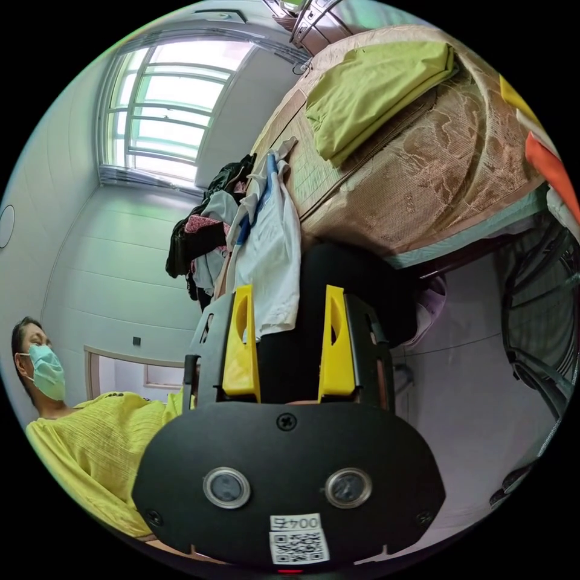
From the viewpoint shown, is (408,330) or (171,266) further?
(171,266)

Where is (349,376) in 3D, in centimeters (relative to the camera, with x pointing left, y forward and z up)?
(-2.5, 6.4, -3.5)

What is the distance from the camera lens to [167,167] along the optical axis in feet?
6.631

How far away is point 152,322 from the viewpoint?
6.262ft

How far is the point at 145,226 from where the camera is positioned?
2102 mm

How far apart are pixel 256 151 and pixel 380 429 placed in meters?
1.734

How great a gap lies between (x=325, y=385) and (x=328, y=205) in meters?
0.278

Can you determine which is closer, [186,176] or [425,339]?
[425,339]

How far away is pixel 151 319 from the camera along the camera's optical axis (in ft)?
6.257

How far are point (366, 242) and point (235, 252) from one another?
58.9cm

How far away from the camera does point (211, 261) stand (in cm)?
110.3

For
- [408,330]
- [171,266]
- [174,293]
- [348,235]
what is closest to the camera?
[348,235]

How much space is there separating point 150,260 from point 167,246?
36.9cm

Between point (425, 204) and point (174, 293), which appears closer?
point (425, 204)

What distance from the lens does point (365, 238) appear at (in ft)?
0.882

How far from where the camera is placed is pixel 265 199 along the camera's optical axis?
582 mm

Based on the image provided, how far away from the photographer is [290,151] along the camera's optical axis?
0.478 meters

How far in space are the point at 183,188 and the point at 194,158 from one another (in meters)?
0.611

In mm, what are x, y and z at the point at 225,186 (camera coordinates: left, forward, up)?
(489, 1057, 805)

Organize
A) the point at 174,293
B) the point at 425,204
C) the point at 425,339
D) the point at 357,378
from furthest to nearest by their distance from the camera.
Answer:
the point at 174,293 → the point at 425,339 → the point at 425,204 → the point at 357,378

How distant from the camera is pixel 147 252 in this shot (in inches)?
81.08

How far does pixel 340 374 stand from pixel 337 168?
1.049ft

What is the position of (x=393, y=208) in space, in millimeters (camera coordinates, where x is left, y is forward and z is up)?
(-149, 201, 125)
